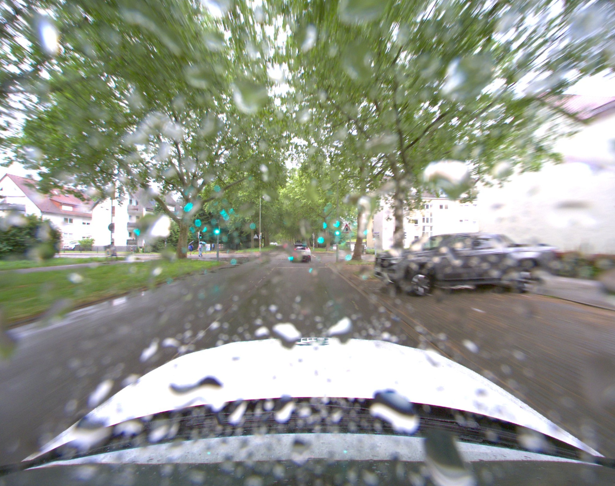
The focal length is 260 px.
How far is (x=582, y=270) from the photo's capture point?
10.4m

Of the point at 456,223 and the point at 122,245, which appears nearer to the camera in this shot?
the point at 122,245

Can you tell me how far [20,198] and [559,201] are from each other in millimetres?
71102

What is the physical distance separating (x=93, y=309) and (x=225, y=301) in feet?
11.4

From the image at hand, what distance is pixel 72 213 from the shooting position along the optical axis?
161ft

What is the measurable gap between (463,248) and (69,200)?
2734 inches

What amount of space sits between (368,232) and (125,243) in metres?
46.4

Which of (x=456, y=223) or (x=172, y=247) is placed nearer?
(x=172, y=247)

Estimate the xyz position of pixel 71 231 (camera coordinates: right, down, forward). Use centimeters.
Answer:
(-4576, -214, 4939)

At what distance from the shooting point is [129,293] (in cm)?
829

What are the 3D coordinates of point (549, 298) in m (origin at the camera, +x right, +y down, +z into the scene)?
(6.24, 1.42, 6.76)

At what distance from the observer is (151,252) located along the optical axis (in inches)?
1635

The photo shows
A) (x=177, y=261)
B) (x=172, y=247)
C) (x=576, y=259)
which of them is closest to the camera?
(x=576, y=259)

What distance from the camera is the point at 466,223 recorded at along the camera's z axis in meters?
47.5

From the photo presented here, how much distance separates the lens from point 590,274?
397 inches

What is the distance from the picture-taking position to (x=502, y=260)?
761cm

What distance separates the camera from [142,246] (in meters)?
38.7

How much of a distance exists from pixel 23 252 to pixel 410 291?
96.6 ft

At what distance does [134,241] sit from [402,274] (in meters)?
47.2

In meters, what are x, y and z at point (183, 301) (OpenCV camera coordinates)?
(-3.35, 1.56, 6.92)

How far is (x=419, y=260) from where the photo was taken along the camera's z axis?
7.38 m

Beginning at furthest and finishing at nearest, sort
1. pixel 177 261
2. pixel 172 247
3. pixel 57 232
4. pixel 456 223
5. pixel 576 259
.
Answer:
pixel 456 223 > pixel 172 247 > pixel 57 232 > pixel 177 261 > pixel 576 259

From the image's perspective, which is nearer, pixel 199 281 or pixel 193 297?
pixel 193 297
